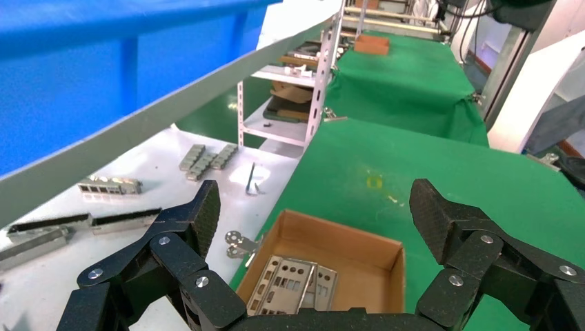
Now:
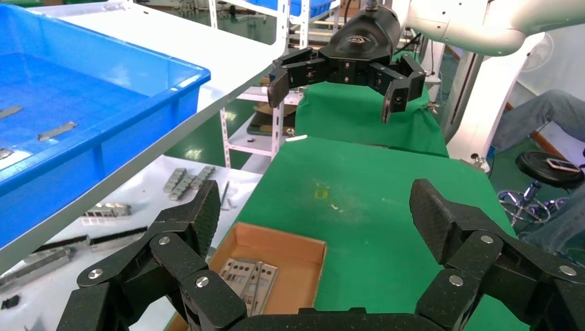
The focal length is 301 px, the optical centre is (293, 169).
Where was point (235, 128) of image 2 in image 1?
[249, 112]
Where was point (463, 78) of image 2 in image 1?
[505, 71]
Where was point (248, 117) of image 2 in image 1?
[264, 101]
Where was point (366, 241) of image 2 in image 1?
hidden
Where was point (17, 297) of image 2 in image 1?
[1, 285]
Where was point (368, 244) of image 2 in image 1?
hidden
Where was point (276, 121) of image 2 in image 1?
[316, 96]
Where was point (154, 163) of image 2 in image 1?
[167, 137]
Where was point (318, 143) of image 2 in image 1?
[362, 126]
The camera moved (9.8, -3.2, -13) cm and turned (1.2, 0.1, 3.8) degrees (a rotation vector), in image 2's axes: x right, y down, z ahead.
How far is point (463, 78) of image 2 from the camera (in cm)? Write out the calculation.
Match in image 1: (505, 71)
Lens distortion: small
With the camera's turn undone = (505, 71) rotated by (-1.2, -0.1, -3.8) degrees = (496, 64)
Parallax in x = 496 − 463 = 33 px
Pixels from centre = 496 − 293 = 203 px
Depth = (focal length × move right − pixels from centre × move ahead) ÷ parallax = (301 × 9.8 − 203 × (-13)) ÷ 33 = (2949.8 − (-2639)) ÷ 33 = 5588.8 ÷ 33 = 169.4 cm
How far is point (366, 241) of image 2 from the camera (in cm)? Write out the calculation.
Match in image 1: hidden, so can't triangulate
Estimated depth ≈ 62.8 cm
